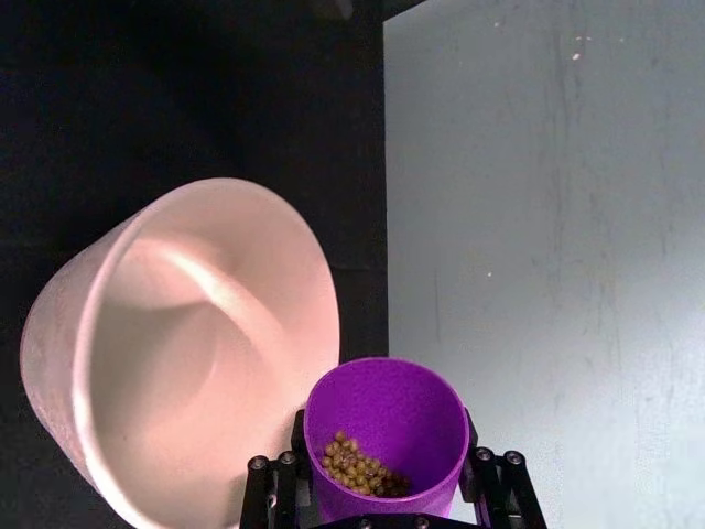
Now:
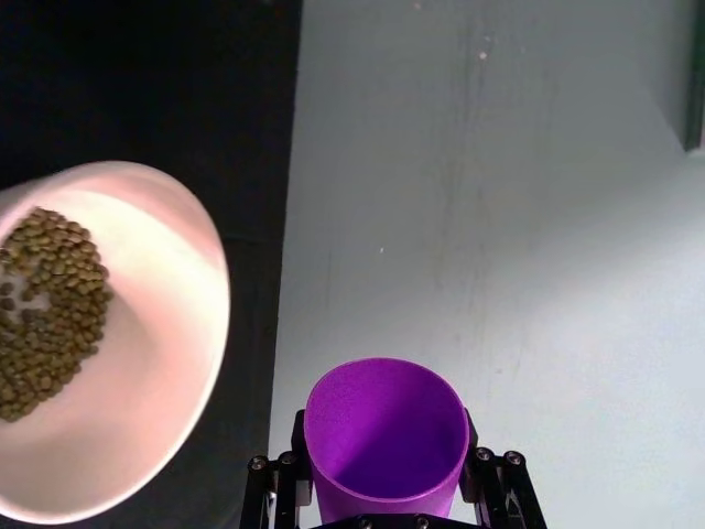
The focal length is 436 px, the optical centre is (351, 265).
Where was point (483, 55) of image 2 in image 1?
[576, 56]
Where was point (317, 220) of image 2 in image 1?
[418, 251]
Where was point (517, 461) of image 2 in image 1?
on the gripper
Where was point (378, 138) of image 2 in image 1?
[471, 159]
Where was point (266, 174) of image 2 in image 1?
[363, 203]
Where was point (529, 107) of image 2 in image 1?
[639, 98]
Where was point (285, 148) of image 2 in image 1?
[380, 176]
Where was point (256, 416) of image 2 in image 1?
hidden
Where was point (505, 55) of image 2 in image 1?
[601, 50]
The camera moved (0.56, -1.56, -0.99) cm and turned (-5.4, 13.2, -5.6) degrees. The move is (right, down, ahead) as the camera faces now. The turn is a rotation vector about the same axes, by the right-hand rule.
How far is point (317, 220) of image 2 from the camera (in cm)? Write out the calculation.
In image 1: (418, 251)
Lens distortion: small
Corrected for the turn = (418, 251) rotated by (5.4, -13.2, 5.6) degrees = (320, 212)
Parallax in y = 212 - 220 = -8 px, too small to triangulate
Depth ≈ 77.0 cm
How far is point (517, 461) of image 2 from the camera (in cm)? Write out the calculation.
In image 1: it moves with the camera, so can't triangulate
Depth ≈ 13.5 cm
